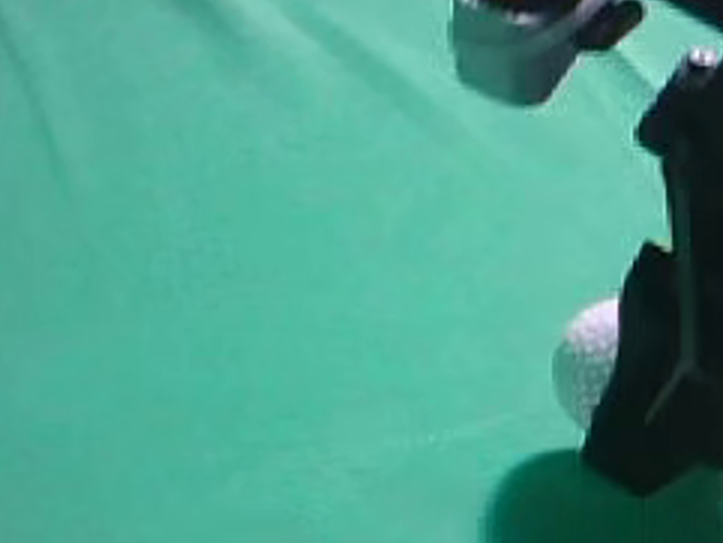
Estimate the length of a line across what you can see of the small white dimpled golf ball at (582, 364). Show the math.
Real size ≈ 3.3 cm
Edge pixels: (567, 410), (603, 302)
Apparent size = sqrt((603 - 567)^2 + (410 - 302)^2) = 114 px
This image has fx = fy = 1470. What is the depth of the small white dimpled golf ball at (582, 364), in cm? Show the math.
Depth = focal length * real size / apparent size = 1470 * 3.3 / 114 = 42.6 cm
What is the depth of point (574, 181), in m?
0.528
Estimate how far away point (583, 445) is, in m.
0.438
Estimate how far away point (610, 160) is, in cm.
53.5
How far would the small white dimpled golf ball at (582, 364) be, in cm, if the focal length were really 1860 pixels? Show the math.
Depth = focal length * real size / apparent size = 1860 * 3.3 / 114 = 53.8 cm
